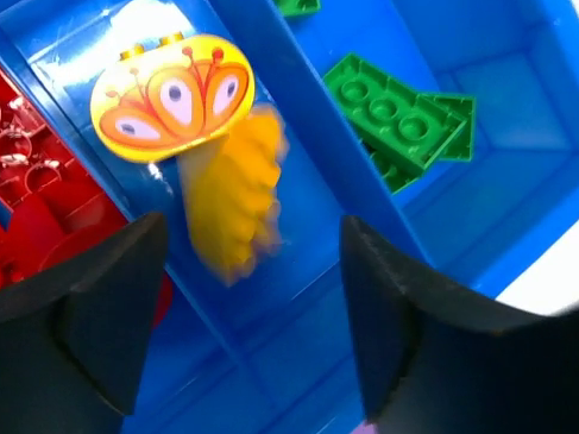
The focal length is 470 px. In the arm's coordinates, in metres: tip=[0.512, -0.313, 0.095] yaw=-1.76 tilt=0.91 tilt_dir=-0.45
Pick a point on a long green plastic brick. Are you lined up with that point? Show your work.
Long green plastic brick: pixel (400, 120)
Where the gripper would land if lowered straight down: (209, 205)
Gap right in the picture ≈ 0.077 m
Gap up in the picture ≈ 0.039 m
Picture right, in the arm's axes = (cos(yaw), sin(yaw)) = (cos(-1.76), sin(-1.76)) = (-0.188, -0.982)
Picture up, in the arm's axes = (-sin(yaw), cos(yaw)) = (0.982, -0.188)
Move = gap right * picture right + gap up * picture up = 0.077 * (-0.188, -0.982) + 0.039 * (0.982, -0.188) = (0.024, -0.083) m
Goal = tip + move = (0.512, -0.313) + (0.024, -0.083) = (0.536, -0.396) m
Length of the move = sqrt(0.024^2 + (-0.083)^2) = 0.086 m
Lined up (within 0.02 m)? 0.086 >= 0.02, so no
